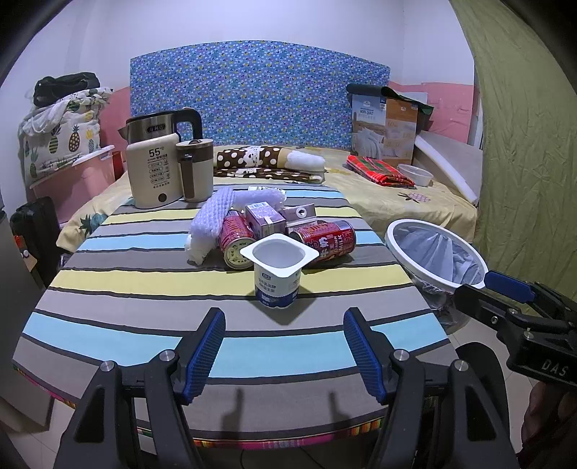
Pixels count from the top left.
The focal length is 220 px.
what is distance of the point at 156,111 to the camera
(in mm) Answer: Depth: 1101 millimeters.
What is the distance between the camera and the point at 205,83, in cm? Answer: It's about 108.6 centimeters away.
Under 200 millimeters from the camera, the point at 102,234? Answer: no
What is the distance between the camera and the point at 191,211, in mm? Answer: Looks like 425 millimeters.
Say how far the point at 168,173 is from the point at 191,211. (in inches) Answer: My estimate is 4.3 inches.
